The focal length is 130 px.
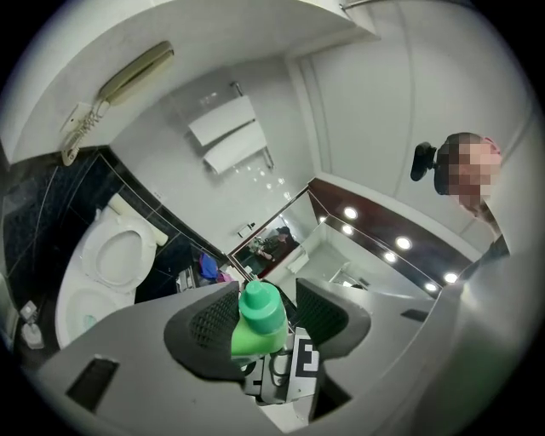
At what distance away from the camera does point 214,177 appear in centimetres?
76.8

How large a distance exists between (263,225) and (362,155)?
39.34 inches

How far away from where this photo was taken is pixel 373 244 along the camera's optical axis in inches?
38.61

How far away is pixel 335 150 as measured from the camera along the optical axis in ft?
3.102

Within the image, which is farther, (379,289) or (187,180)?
(379,289)

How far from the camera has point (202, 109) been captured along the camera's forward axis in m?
0.539

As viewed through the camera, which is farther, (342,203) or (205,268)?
(342,203)

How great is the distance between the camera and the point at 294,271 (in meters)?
2.087

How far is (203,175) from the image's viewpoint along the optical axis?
723 mm

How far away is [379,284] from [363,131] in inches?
89.73

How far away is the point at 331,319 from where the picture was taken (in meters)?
0.064

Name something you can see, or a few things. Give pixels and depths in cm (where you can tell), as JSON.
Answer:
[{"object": "toilet", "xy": [103, 264]}, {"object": "darker green cap", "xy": [260, 305], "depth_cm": 8.0}]

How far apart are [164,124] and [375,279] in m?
2.978

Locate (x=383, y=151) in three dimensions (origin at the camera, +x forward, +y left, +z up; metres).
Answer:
(0.616, -0.727, 0.405)

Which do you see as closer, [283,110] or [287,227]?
[283,110]

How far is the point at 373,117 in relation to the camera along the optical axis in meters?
0.531

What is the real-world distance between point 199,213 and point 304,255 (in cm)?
174.9

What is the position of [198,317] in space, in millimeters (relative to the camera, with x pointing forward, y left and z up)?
(56, 40, -58)
